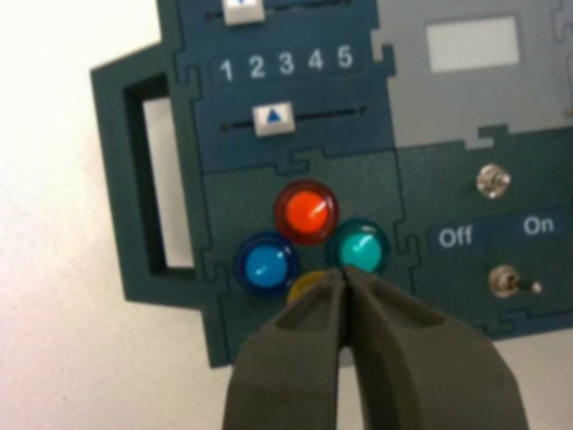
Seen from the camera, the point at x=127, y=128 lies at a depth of 20 cm.
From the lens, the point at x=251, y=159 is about 20 cm away.
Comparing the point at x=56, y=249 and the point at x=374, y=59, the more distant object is the point at x=56, y=249.
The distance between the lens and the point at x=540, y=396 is 29 cm.
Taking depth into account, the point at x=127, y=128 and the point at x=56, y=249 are 14 cm apart.
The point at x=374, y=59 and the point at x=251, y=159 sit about 8 cm from each other.
